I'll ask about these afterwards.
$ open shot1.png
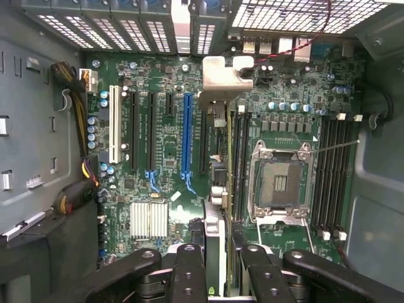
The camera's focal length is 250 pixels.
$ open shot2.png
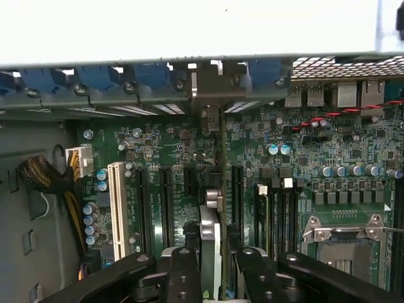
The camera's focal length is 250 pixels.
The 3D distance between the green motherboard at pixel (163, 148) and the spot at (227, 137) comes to 55mm.
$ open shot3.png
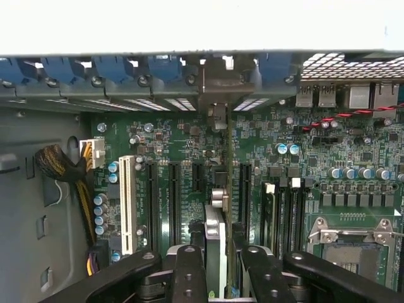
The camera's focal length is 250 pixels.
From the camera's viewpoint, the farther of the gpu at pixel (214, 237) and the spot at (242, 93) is the gpu at pixel (214, 237).
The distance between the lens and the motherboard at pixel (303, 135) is 212mm.
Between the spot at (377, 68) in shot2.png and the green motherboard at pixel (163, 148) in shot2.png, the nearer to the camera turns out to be the spot at (377, 68) in shot2.png.
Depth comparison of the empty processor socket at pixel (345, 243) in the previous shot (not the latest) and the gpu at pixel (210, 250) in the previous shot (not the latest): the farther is the empty processor socket.
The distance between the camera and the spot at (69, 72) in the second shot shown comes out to 97mm.
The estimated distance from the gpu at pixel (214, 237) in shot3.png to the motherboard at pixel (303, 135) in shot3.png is 126mm.
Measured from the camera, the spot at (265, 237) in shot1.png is 311mm away.
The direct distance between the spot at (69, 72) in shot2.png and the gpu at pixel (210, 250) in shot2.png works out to 107mm.
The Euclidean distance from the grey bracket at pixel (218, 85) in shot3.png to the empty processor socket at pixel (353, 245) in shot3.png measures 202mm.
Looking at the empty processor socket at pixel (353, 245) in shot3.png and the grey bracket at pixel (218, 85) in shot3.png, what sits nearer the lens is the grey bracket.
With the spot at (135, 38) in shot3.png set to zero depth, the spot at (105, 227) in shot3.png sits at 159mm.
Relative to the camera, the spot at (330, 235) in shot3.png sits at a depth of 215mm.
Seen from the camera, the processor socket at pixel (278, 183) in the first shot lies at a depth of 303mm.
